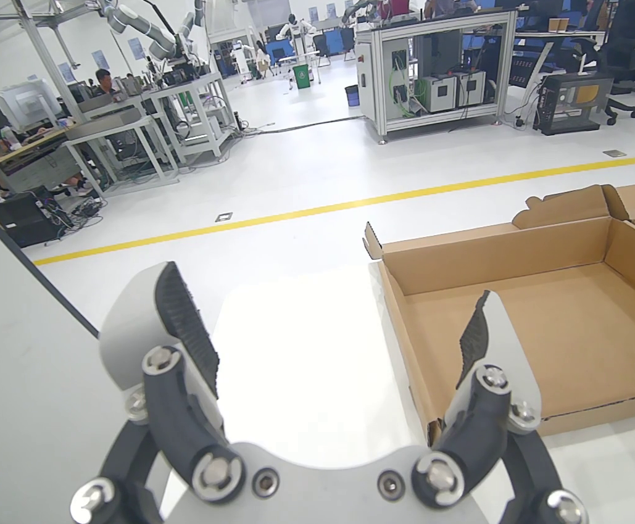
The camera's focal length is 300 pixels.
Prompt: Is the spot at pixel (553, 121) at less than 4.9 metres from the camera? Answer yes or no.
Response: Yes.

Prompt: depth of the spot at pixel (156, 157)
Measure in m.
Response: 3.644

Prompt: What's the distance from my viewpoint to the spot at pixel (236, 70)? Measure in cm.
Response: 618.9

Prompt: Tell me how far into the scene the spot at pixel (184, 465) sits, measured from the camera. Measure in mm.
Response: 61

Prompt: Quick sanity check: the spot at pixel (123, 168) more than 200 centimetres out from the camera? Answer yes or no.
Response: Yes.

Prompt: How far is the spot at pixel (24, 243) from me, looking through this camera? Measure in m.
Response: 2.643

